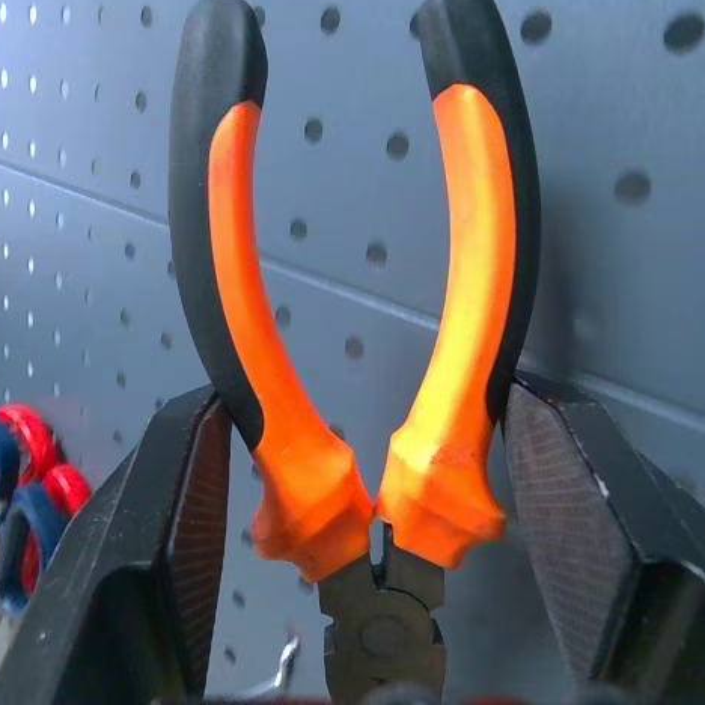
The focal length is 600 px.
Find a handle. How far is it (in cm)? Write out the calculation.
Pixel: (314, 517)
Endpoints: (186, 18), (317, 579)
Size in pixels = √((317 − 186)² + (579 − 18)²) = 576 px
Physical size ≈ 8.4 cm
Distance = focal length × physical size / size in pixels = 600 × 8.4 / 576 = 8.8 cm
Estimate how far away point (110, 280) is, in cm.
20.5
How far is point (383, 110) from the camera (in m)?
0.128
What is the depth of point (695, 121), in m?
0.094
